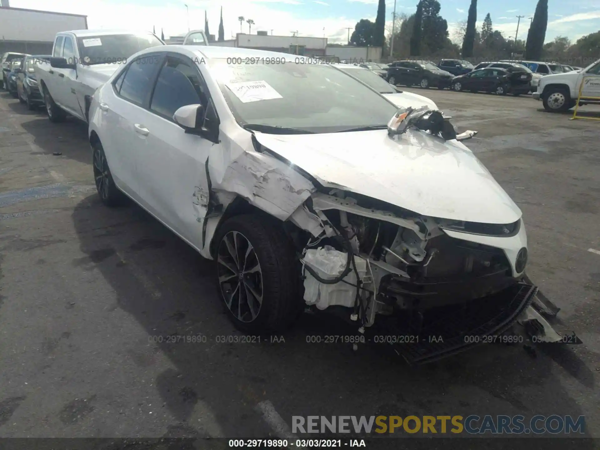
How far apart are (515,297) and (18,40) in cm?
4932

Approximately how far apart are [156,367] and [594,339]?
286 cm

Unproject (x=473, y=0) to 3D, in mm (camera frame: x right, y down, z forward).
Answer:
(18595, -24018, 50812)

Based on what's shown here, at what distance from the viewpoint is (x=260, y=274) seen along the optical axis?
9.26ft

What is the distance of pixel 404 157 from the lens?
301 centimetres

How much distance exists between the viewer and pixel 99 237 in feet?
15.5

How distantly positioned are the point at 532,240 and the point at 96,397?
4.25 meters

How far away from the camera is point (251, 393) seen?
2633 millimetres

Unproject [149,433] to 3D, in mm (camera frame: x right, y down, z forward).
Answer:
(-748, 1036, 2359)

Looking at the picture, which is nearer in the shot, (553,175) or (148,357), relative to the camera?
(148,357)

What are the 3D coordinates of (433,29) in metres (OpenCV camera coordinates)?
(18.86, -27.53, 66.81)

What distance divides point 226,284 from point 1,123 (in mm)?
11998

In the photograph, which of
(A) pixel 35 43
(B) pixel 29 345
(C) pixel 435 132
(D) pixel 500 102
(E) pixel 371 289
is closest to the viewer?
(E) pixel 371 289

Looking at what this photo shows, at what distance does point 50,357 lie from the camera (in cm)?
290

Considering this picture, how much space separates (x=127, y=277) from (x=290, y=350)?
168 centimetres

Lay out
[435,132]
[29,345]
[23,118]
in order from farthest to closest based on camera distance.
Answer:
[23,118] > [435,132] > [29,345]

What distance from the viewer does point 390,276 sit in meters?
2.47

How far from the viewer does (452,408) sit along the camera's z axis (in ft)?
8.45

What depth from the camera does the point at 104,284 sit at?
12.5ft

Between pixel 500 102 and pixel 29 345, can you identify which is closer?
pixel 29 345

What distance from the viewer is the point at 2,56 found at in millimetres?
23391

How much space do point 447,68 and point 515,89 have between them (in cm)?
1015

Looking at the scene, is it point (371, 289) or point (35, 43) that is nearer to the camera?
point (371, 289)
